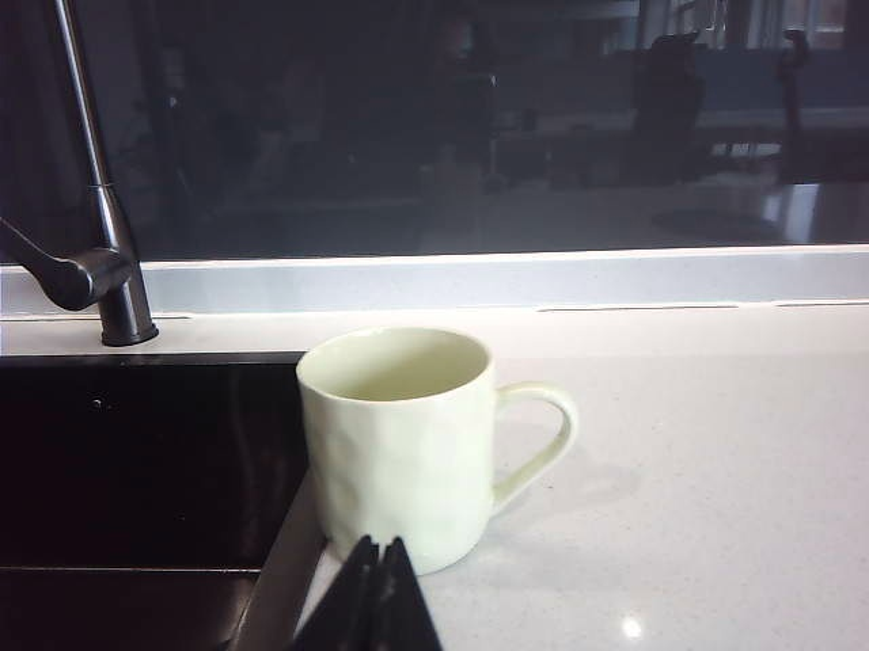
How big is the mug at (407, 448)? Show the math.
Physical size ≈ 12.5 cm
Endpoints: (310, 464), (576, 423)
Size in pixels = √((576 − 310)² + (464 − 423)²) = 269 px
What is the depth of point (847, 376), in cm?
45.5
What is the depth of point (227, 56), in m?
0.57
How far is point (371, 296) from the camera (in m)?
0.62
